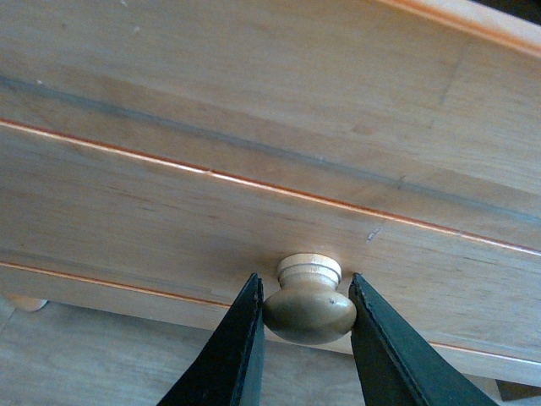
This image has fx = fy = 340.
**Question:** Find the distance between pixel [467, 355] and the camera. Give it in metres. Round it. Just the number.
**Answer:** 0.15

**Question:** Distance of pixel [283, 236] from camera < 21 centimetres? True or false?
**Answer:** true

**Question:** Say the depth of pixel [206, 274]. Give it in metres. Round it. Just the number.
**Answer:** 0.11

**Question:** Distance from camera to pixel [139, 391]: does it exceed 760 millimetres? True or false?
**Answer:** false

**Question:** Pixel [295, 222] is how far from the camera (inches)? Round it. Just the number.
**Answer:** 3

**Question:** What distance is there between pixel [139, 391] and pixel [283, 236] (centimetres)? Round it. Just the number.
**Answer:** 34

